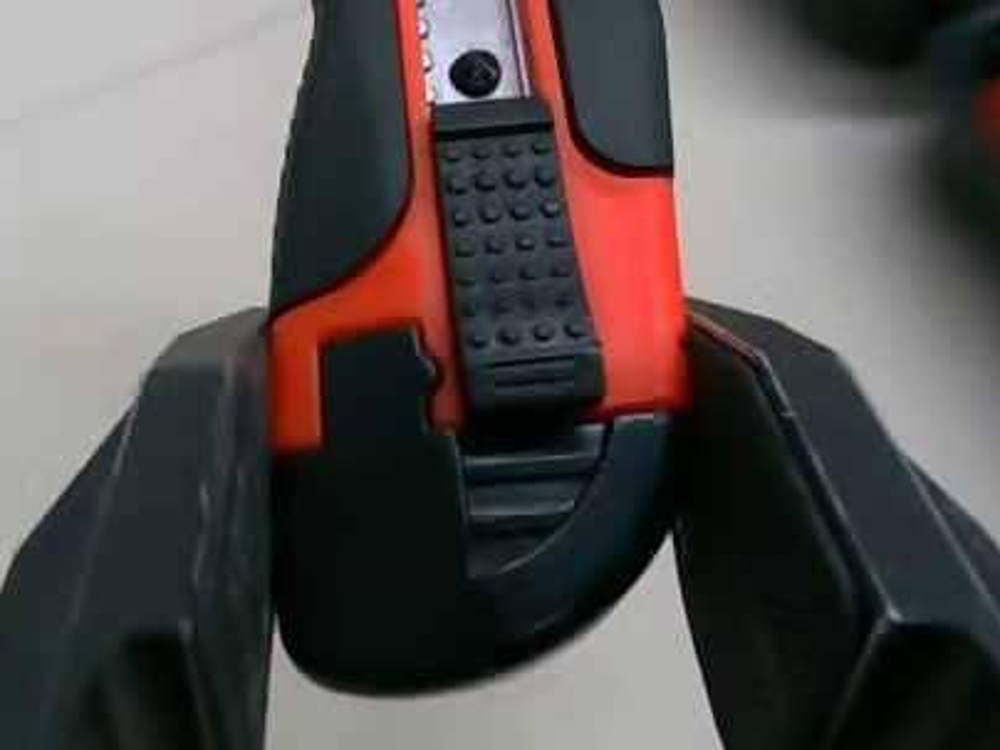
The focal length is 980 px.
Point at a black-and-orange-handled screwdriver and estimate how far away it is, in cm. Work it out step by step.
Location: (478, 320)
Opposite edges: (275, 247), (676, 247)
Size in pixels = 676 - 275 = 401 px
Actual size ≈ 3.5 cm
Depth = focal length · actual size / size in pixels = 980 · 3.5 / 401 = 8.6 cm
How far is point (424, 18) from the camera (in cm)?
9.3
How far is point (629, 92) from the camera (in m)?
0.090
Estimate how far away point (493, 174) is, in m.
0.085
